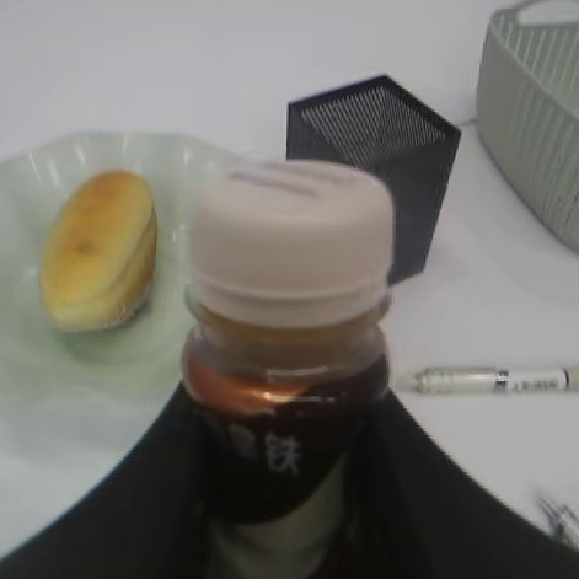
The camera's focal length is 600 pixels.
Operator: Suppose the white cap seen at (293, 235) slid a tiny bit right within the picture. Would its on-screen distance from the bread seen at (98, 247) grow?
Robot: Yes.
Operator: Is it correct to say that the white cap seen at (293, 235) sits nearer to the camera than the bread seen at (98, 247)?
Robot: Yes.
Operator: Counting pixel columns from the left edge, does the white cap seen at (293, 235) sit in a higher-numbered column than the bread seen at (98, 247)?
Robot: Yes.
